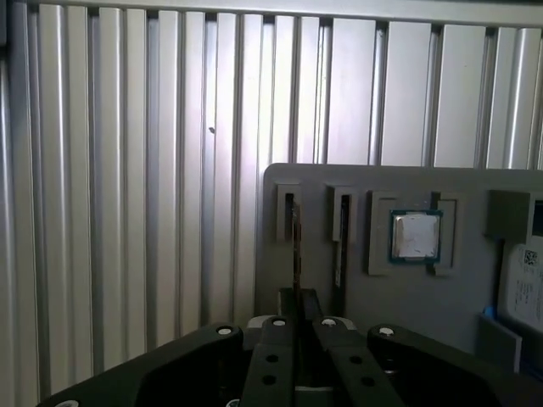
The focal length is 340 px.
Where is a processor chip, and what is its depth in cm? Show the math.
Location: (416, 236)
Opposite edges: (389, 236), (440, 236)
Size in pixels = 440 − 389 = 51 px
True size ≈ 3.5 cm
Depth = focal length × true size / size in pixels = 340 × 3.5 / 51 = 23.3 cm
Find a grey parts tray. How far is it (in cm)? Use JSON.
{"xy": [322, 181], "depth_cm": 23.0}
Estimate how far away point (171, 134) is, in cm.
23.4
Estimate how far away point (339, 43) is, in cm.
23.1
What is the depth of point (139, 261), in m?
0.242
